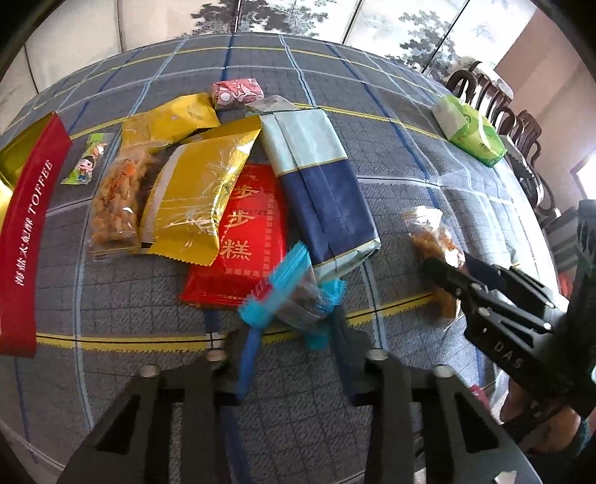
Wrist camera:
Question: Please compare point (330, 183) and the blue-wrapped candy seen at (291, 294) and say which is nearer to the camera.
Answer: the blue-wrapped candy seen at (291, 294)

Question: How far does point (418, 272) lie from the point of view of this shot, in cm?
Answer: about 16.2 centimeters

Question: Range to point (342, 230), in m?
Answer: about 0.141 meters

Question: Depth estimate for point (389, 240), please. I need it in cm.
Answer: about 16.8 centimeters

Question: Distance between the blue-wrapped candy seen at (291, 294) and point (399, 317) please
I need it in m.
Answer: about 0.089 meters

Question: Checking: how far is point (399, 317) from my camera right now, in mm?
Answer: about 145 millimeters

